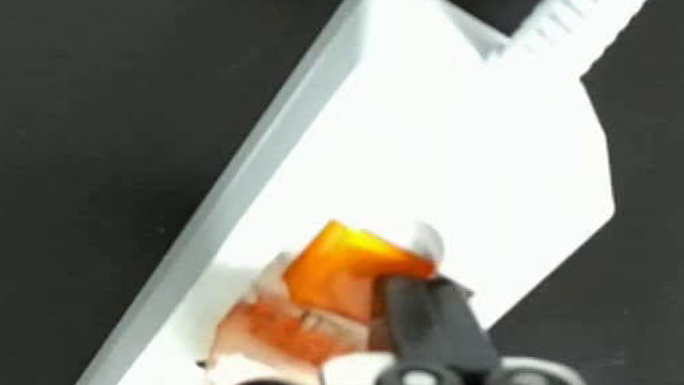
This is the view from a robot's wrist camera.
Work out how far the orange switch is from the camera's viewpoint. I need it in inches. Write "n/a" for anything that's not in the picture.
6.7 inches
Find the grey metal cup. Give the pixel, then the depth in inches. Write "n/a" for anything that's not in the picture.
n/a
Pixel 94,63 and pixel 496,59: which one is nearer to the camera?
pixel 496,59
